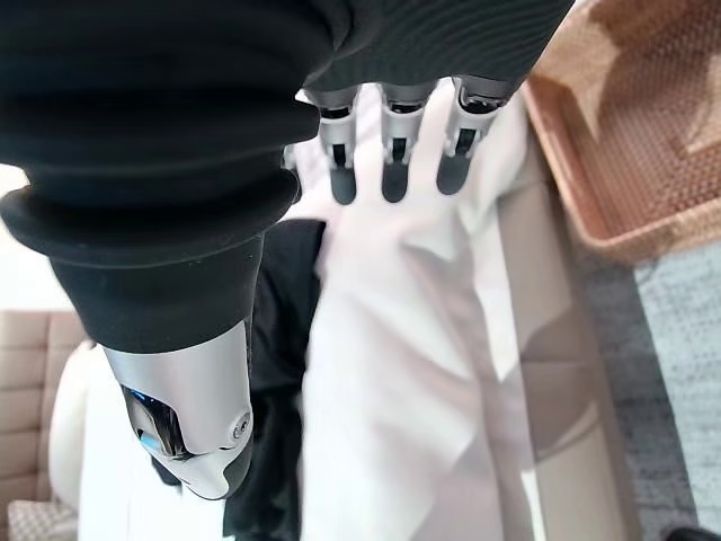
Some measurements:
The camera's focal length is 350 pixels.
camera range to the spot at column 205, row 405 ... 6.4 cm
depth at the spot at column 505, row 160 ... 43.7 cm
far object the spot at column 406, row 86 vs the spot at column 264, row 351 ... the spot at column 264, row 351
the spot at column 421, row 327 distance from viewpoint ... 38.8 cm
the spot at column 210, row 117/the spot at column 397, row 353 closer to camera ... the spot at column 210, row 117
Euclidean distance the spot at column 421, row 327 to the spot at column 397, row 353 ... 4.0 cm
